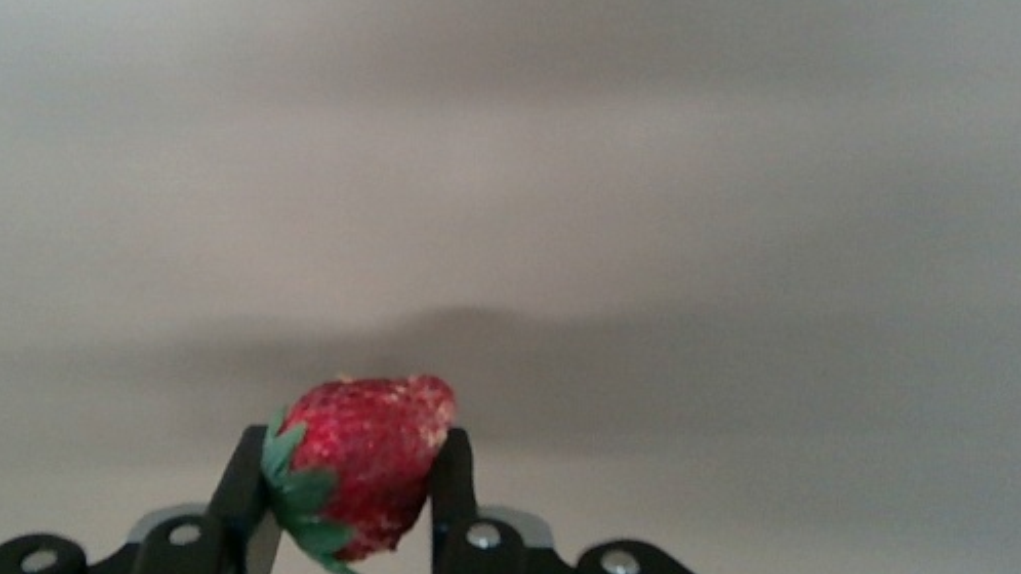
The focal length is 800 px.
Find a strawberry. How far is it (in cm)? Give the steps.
Pixel: (349, 454)
Edges: (315, 558), (375, 379)
Apparent span = √((375 - 315)² + (558 - 379)²) = 189 px
Actual span ≈ 3.2 cm
Distance from the camera = focal length · actual span / apparent span = 800 · 3.2 / 189 = 13.5 cm
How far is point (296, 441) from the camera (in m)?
0.137
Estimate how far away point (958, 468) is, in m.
0.189
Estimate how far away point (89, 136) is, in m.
0.177
